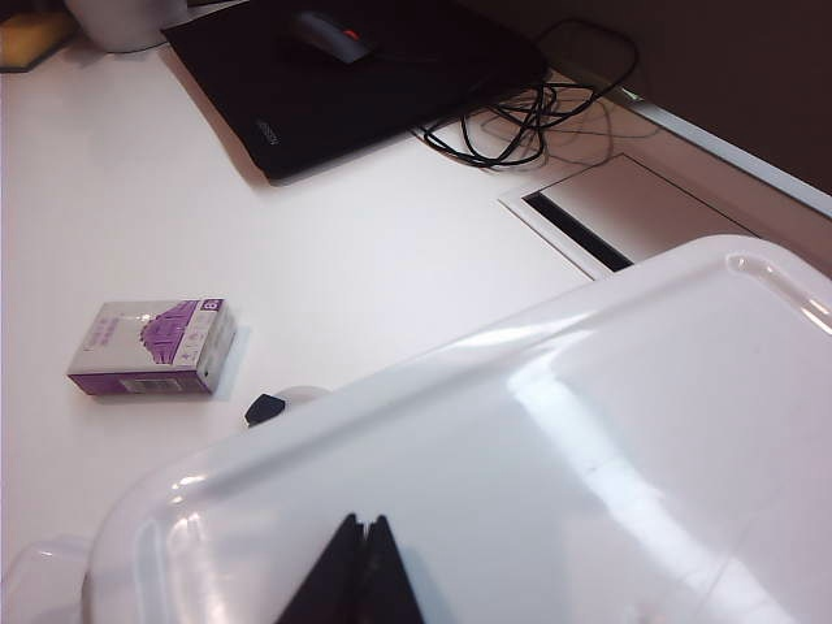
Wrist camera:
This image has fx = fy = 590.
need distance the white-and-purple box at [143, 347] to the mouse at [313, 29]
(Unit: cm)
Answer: I get 37.8 centimetres.
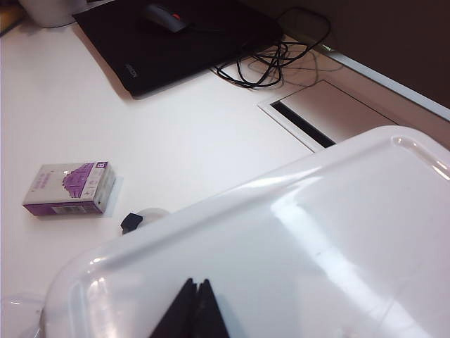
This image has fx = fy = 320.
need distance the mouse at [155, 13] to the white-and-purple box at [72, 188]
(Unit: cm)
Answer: I get 37.7 centimetres.
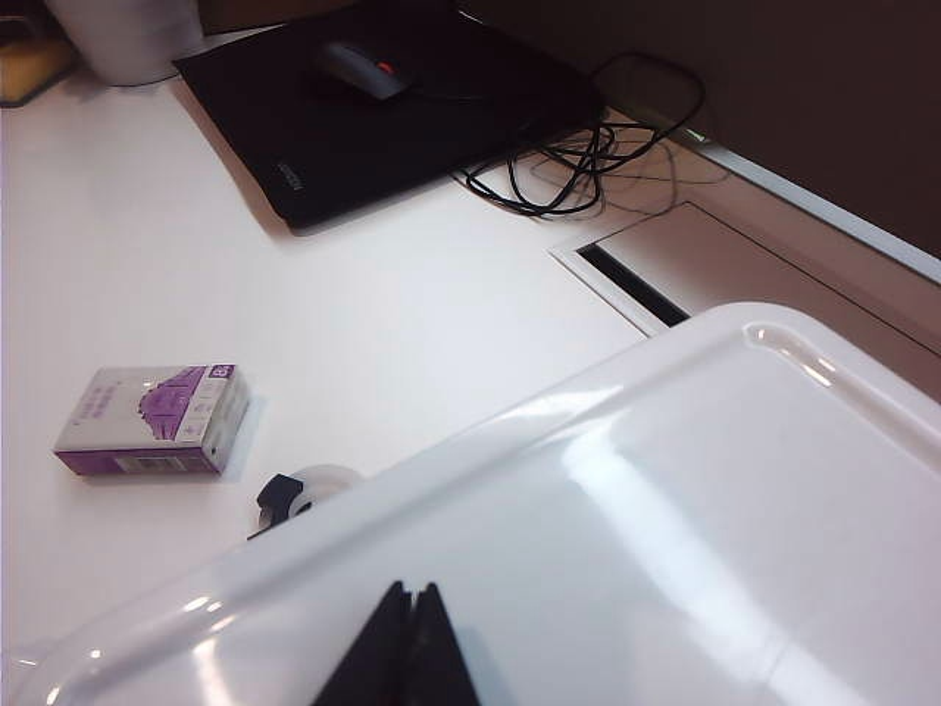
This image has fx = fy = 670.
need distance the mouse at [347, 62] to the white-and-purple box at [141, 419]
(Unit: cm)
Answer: I get 37.5 centimetres.
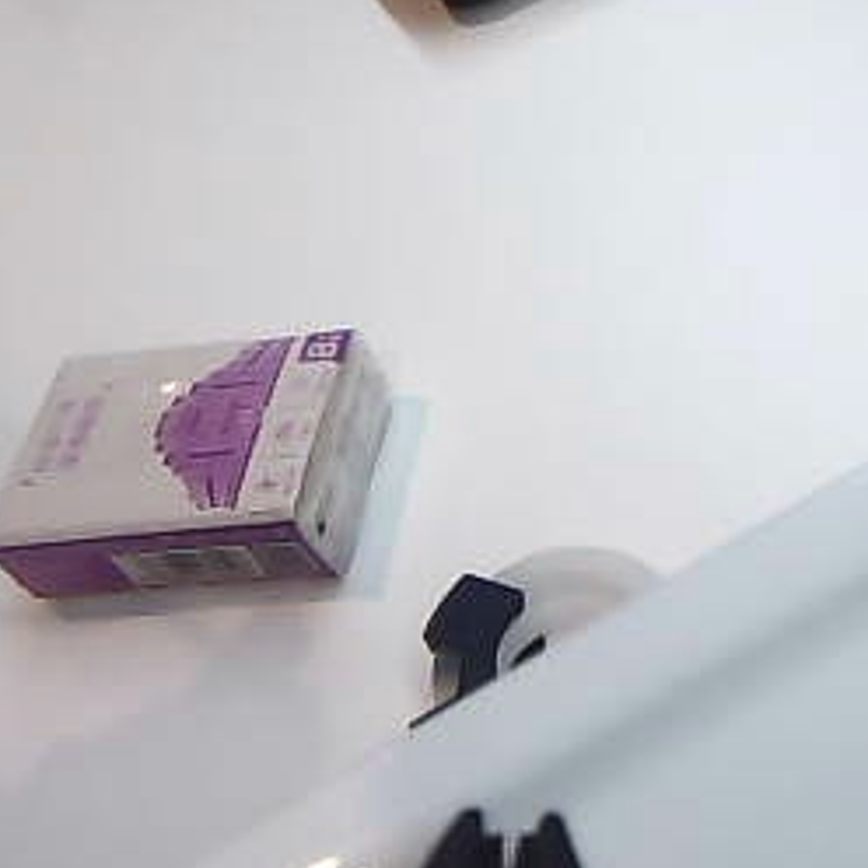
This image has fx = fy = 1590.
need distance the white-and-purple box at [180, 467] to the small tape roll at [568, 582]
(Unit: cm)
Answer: I get 9.2 centimetres.
